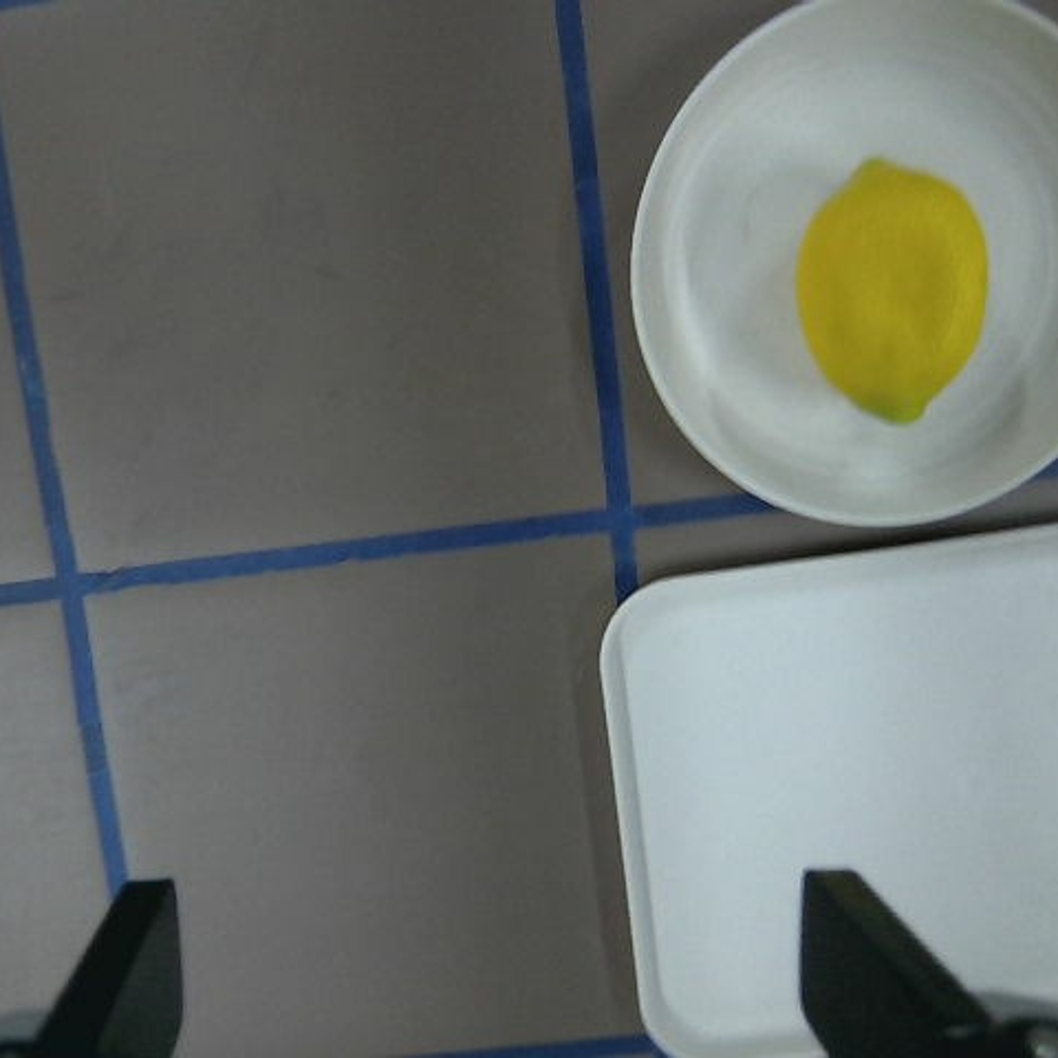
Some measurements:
What's the actual width across the lemon @ (891, 276)?
(A) 5.2 centimetres (B) 3.7 centimetres (C) 10.2 centimetres (D) 7.3 centimetres
Answer: (D)
